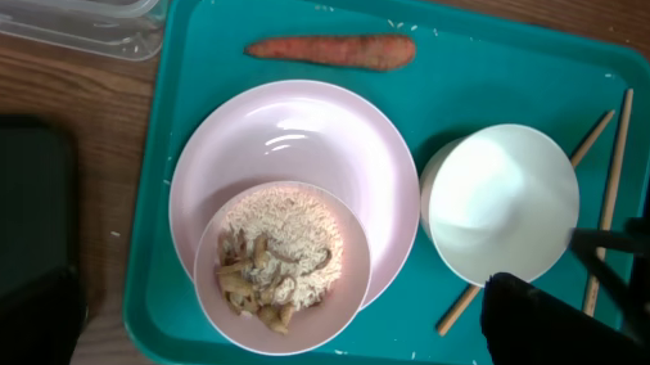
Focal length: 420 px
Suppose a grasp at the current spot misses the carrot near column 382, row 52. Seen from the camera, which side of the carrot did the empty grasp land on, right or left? left
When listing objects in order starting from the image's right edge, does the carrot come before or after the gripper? before
